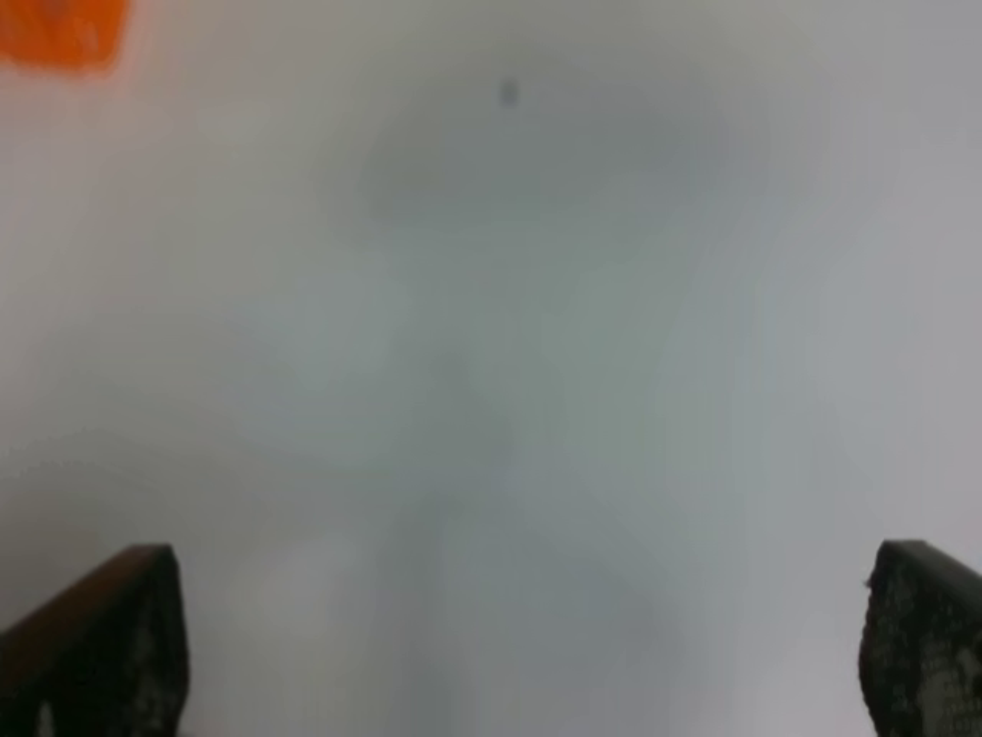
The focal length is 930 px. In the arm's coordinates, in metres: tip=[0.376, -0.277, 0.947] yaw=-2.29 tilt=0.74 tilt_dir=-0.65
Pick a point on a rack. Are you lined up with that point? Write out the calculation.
Rack: pixel (63, 29)
Where the gripper would land if lowered vertically: (519, 666)
Offset right in the picture ≈ -0.176 m
Offset up in the picture ≈ 0.241 m
Picture right, in the arm's axes = (cos(yaw), sin(yaw)) = (cos(-2.29), sin(-2.29)) = (-0.659, -0.752)
Picture up, in the arm's axes = (-sin(yaw), cos(yaw)) = (0.752, -0.659)
Move = offset right × picture right + offset up × picture up = -0.176 × (-0.659, -0.752) + 0.241 × (0.752, -0.659) = (0.297, -0.026) m
Goal = tip + move = (0.376, -0.277) + (0.297, -0.026) = (0.673, -0.303) m
Length of the move = √(0.297² + (-0.026)²) = 0.298 m
Lined up (within 0.02 m)? 0.298 ≥ 0.02, so no
